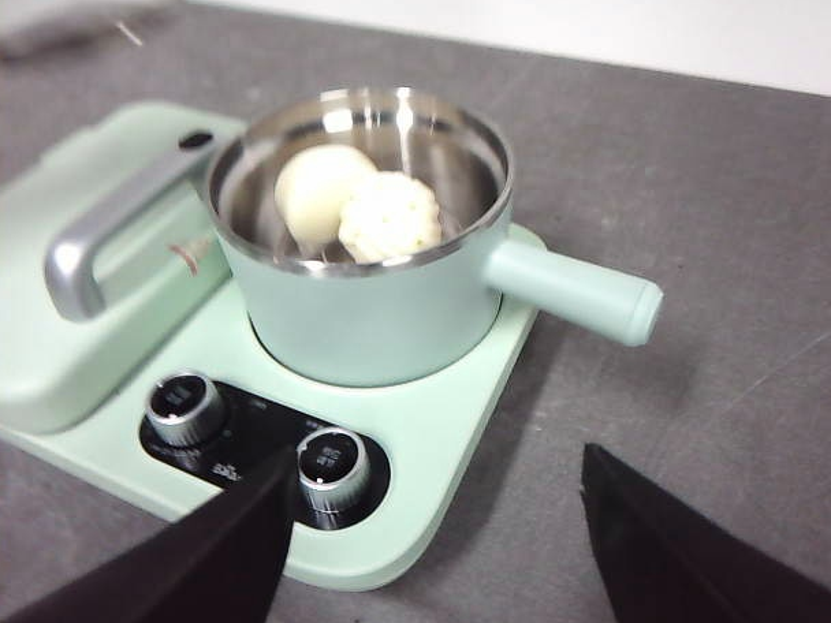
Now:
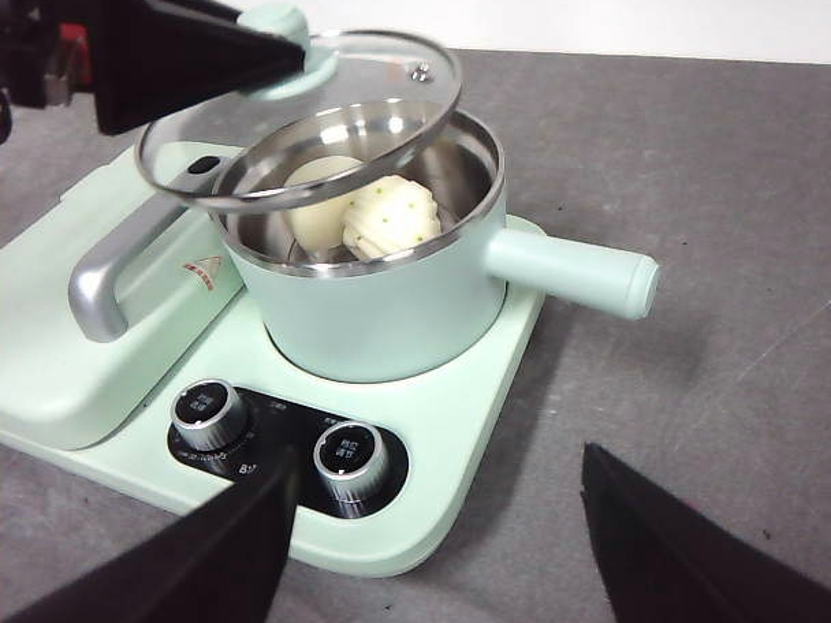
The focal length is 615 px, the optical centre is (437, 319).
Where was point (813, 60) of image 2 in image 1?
[819, 91]
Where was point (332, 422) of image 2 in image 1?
[314, 427]
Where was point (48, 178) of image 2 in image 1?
[29, 137]
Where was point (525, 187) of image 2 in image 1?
[524, 193]
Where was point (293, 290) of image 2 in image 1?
[283, 286]
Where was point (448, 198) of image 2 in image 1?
[452, 201]
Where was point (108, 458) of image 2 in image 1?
[75, 446]
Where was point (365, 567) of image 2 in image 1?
[338, 582]
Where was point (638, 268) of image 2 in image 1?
[643, 295]
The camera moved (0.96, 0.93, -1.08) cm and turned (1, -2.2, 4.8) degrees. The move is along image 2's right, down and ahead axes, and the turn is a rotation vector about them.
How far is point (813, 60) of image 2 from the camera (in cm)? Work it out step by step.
Match in image 1: (819, 91)
Lens distortion: small
With the camera's turn undone = (819, 91) rotated by (-1, 2.2, -4.8) degrees = (829, 65)
Parallax in x = 829 - 813 = 16 px
Pixels from centre = 829 - 437 = 392 px
Depth = (focal length × move right - pixels from centre × move ahead) / parallax = (615 × 0.96 - 392 × (-1.08)) / 16 = (590.4 - (-423.36)) / 16 = 1013.76 / 16 = 63.4 cm
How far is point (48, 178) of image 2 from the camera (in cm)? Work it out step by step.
Match in image 1: (29, 137)
Lens distortion: small
With the camera's turn undone = (29, 137) rotated by (-1, 2.2, -4.8) degrees = (51, 186)
Parallax in y = 186 - 178 = 8 px, too small to triangulate
Depth by eye ≈ 65.6 cm
